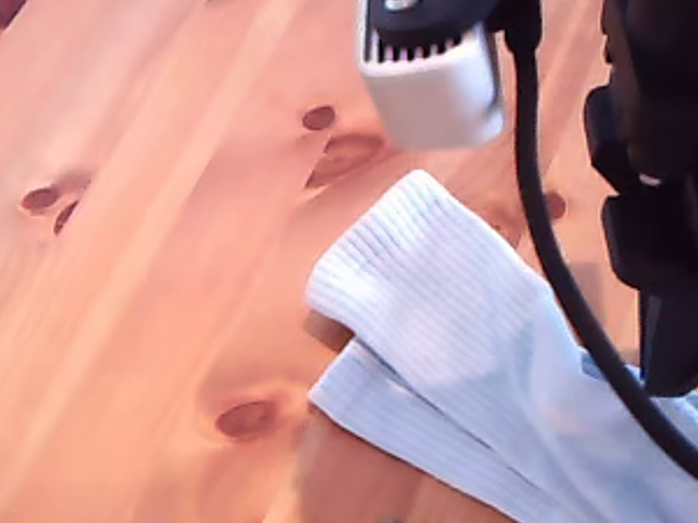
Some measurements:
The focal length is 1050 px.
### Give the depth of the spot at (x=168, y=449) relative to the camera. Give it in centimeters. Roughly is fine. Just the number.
38

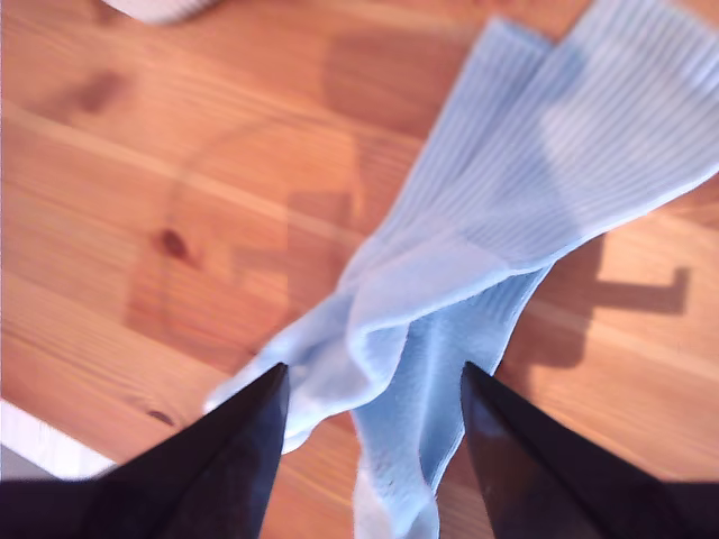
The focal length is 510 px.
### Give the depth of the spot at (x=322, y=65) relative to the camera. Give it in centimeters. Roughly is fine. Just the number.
21

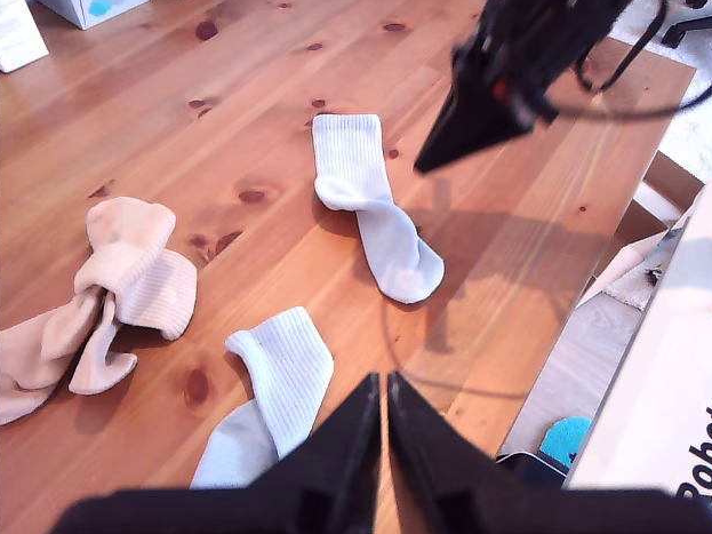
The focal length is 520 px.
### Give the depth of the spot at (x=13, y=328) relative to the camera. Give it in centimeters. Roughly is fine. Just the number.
35

